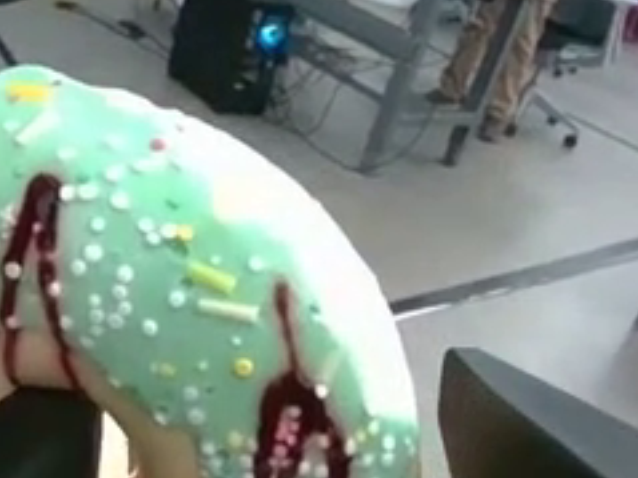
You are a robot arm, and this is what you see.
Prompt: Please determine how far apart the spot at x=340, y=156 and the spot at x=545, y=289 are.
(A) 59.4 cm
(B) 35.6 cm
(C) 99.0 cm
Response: (C) 99.0 cm

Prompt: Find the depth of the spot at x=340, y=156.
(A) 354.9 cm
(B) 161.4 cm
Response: (A) 354.9 cm

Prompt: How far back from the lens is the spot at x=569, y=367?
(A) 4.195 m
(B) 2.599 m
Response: (B) 2.599 m

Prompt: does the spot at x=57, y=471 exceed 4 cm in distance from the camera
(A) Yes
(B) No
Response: (A) Yes

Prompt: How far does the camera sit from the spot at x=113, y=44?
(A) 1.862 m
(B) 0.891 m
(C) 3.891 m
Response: (C) 3.891 m

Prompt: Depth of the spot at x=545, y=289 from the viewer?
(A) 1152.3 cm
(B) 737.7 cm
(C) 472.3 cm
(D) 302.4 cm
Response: (D) 302.4 cm

